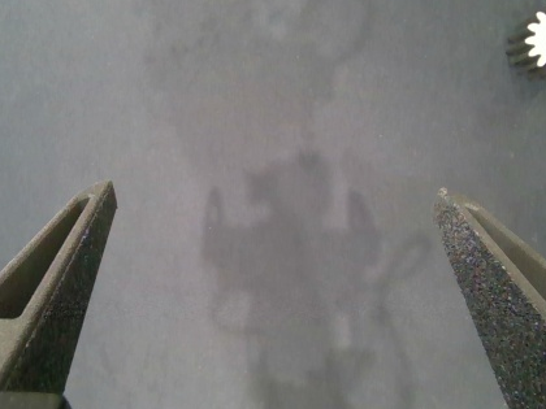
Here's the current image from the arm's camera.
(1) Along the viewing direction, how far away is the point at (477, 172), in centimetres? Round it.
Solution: roughly 32 cm
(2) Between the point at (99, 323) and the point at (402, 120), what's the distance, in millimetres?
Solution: roughly 288 mm
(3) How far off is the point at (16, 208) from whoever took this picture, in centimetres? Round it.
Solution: roughly 33 cm
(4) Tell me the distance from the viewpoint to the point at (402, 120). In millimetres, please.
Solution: roughly 313 mm
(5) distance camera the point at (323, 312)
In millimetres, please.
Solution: roughly 333 mm
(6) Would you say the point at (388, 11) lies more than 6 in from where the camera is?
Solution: yes
